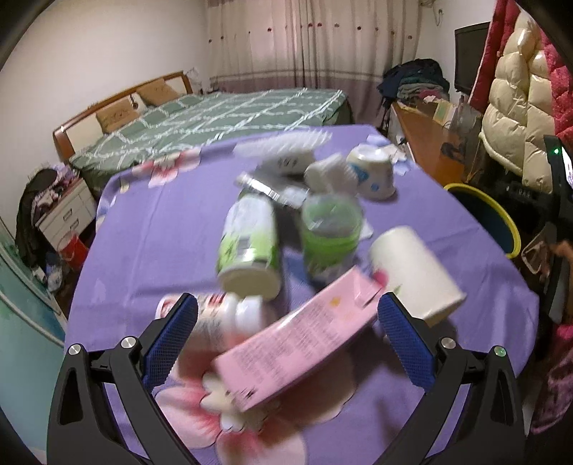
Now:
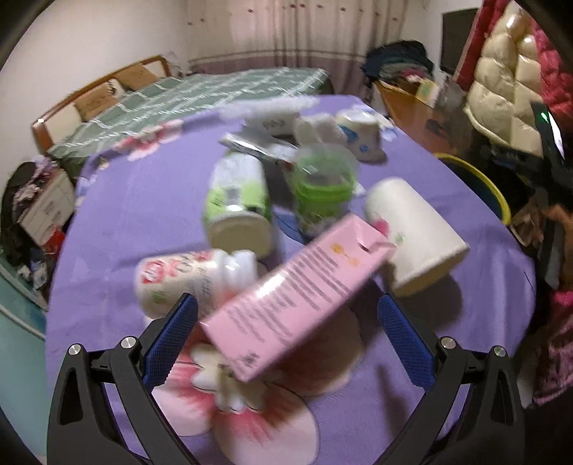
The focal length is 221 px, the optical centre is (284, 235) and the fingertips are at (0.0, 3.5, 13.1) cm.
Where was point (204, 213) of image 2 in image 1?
[217, 261]
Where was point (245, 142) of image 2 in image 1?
[257, 183]
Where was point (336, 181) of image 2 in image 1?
[341, 233]
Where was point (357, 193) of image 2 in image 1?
[365, 236]
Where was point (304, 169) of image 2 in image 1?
[311, 219]
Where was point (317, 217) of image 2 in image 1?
[322, 266]
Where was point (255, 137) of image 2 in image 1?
[267, 179]
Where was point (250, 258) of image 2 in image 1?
[257, 306]
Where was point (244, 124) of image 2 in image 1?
[257, 164]
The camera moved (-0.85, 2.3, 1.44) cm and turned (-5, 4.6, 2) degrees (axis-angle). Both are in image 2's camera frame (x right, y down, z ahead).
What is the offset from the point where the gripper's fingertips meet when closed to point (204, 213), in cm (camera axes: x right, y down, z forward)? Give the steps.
Match in image 1: (217, 261)
Lens distortion: small
Corrected for the turn = (217, 261) rotated by (5, -4.6, -2) degrees = (198, 245)
Disparity in y = 245 - 213 = 32 px
Pixels from centre = 245 - 235 = 10 px
Depth = (focal length × move down - pixels from centre × move ahead) / disparity = (221 × 2.3 - 10 × 1.44) / 32 = (508.3 - 14.4) / 32 = 493.9 / 32 = 15.4 cm
Right of the camera ≈ -5.9 cm
Down from the camera ≈ -1.7 cm
Offset = (right, down, depth) - fingertips = (-5.9, -1.7, 15.4) - (0.0, 3.5, 13.1) = (-5.9, -5.2, 2.3) cm
Would the fingertips close on that exact spot? no
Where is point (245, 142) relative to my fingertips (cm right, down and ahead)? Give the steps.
Match in image 1: (257, 183)
Lens distortion: too large to triangulate
Depth ≈ 22.3 cm
Right of the camera ≈ -4.2 cm
Down from the camera ≈ -10.2 cm
Offset = (right, down, depth) - fingertips = (-4.2, -10.2, 22.3) - (0.0, 3.5, 13.1) = (-4.2, -13.7, 9.2) cm
Would the fingertips close on that exact spot? no
